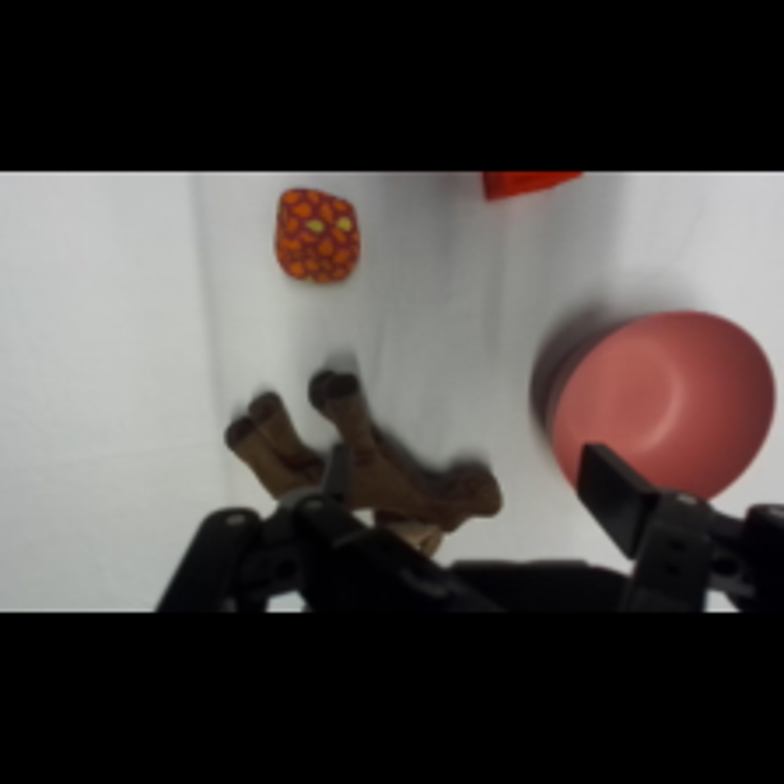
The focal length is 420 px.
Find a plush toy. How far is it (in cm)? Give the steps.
Position in the image: (316, 239)
Opposite edges: (278, 236), (358, 236)
Span in pixels = 358 − 278 = 80 px
Real span ≈ 5.9 cm
Depth = focal length × real span ÷ span in pixels = 420 × 5.9 ÷ 80 = 31.0 cm
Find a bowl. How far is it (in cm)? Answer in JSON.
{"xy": [687, 400], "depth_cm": 37.8}
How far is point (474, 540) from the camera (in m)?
0.431
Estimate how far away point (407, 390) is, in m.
0.386
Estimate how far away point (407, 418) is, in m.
0.393
